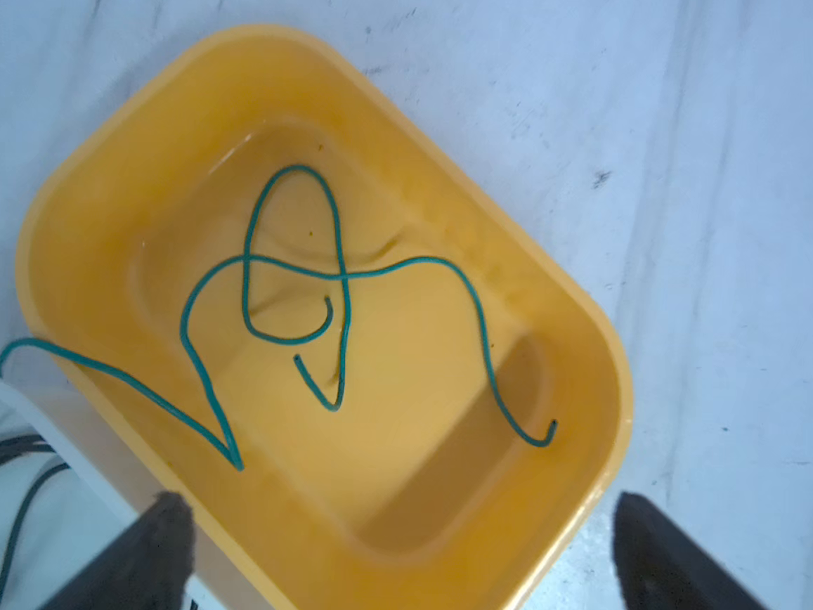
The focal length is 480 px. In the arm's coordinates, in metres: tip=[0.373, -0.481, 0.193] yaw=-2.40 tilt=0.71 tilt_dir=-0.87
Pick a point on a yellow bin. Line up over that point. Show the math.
Yellow bin: at (89, 232)
Where the gripper would land: (392, 438)
Gap right in the image ≈ -0.139 m
Gap up in the image ≈ 0.088 m
Image right, in the arm's axes = (cos(yaw), sin(yaw)) = (cos(-2.40), sin(-2.40)) = (-0.737, -0.675)
Image up, in the arm's axes = (-sin(yaw), cos(yaw)) = (0.675, -0.737)
Move = gap right * image right + gap up * image up = -0.139 * (-0.737, -0.675) + 0.088 * (0.675, -0.737) = (0.162, 0.029) m
Goal = tip + move = (0.373, -0.481) + (0.162, 0.029) = (0.535, -0.452) m
Length of the move = sqrt(0.162^2 + 0.029^2) = 0.165 m
Already lined up (within 0.02 m)? 0.165 >= 0.02, so no
